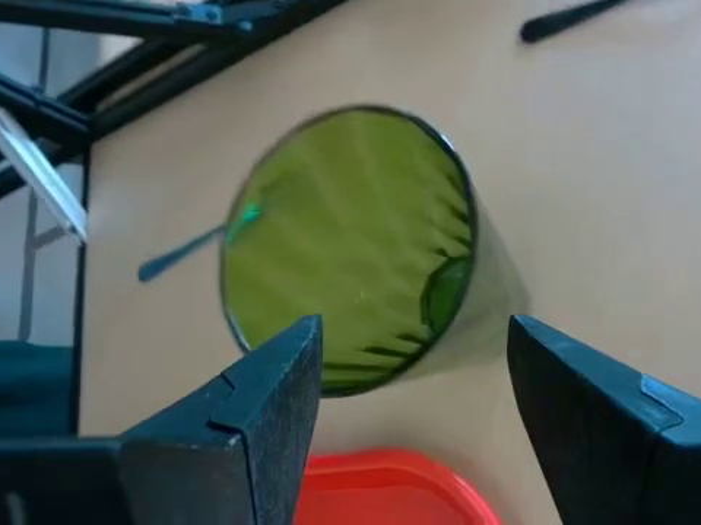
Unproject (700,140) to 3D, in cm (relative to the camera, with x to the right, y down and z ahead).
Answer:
(20.2, -7.1, 25.9)

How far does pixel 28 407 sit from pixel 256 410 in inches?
22.90

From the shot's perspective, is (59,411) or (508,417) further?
(59,411)

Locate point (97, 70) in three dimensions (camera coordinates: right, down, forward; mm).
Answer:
(-277, -211, 537)

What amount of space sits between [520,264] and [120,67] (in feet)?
1.559

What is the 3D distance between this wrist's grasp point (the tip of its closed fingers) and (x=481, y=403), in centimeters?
19.6

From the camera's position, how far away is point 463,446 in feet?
0.918

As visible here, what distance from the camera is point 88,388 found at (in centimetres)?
47.3

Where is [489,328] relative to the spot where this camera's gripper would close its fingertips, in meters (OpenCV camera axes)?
(0.069, 0.023, 0.182)

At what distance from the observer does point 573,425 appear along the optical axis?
0.249 ft

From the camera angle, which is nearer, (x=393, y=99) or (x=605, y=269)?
(x=605, y=269)

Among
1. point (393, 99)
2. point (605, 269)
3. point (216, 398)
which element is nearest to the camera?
point (216, 398)

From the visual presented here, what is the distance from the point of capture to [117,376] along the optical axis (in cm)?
45.8

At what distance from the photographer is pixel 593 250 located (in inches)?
10.77

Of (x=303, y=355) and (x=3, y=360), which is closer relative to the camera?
(x=303, y=355)

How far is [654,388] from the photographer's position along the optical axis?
0.226 ft

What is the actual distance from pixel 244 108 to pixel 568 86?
298 millimetres

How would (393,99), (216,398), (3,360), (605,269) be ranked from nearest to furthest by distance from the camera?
(216,398) → (605,269) → (393,99) → (3,360)

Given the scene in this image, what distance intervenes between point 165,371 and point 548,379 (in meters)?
0.404

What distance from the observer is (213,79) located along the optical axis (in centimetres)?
50.6

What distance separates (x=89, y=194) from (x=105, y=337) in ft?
0.588

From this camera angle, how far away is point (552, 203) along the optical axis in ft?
0.963

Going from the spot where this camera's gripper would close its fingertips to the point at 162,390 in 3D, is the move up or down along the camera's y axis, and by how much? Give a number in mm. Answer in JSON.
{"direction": "down", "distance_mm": 93}

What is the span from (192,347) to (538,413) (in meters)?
0.374

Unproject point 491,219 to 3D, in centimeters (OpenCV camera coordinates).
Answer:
(9.4, -2.9, 31.0)

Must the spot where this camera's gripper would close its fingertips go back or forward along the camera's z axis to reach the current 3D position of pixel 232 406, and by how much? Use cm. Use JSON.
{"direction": "back", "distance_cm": 4.2}

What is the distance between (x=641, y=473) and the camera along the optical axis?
0.059 meters
